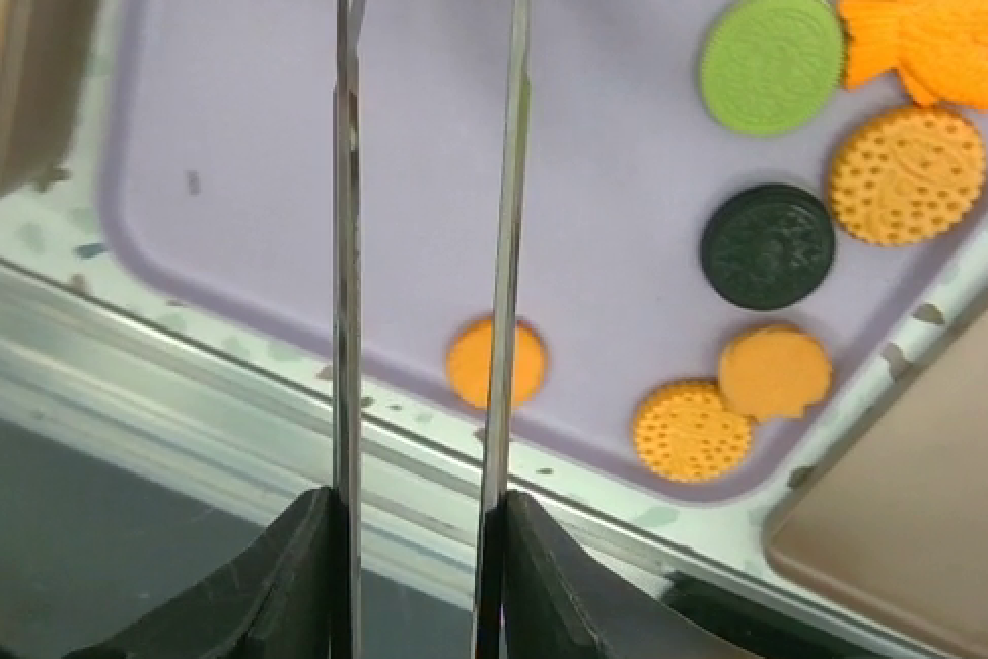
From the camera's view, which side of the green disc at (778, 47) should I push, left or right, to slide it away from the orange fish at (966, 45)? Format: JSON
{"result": "right"}

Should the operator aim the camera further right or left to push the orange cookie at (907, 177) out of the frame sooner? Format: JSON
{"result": "left"}

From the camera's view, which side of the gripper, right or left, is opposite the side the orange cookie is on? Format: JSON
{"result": "left"}

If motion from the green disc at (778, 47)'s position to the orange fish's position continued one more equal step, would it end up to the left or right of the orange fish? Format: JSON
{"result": "right"}

